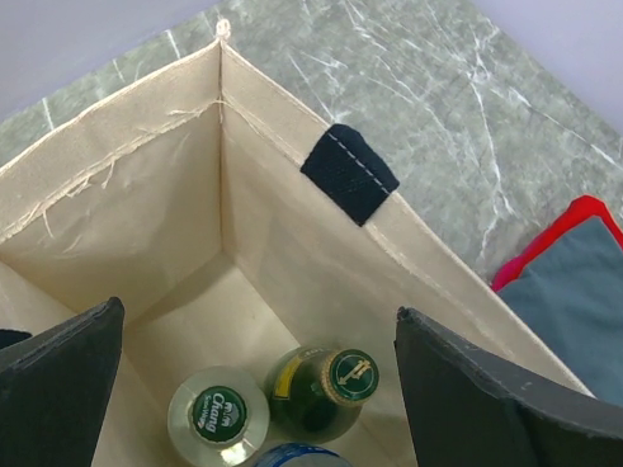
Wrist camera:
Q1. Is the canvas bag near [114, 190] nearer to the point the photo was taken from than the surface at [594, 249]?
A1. Yep.

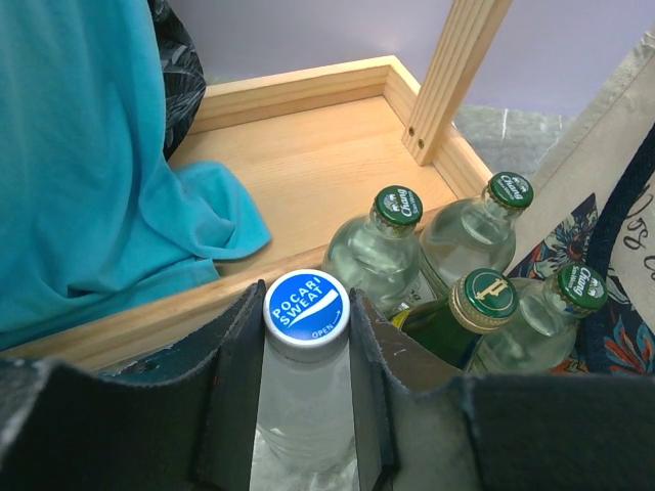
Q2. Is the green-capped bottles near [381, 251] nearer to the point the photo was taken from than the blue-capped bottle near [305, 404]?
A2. Nope.

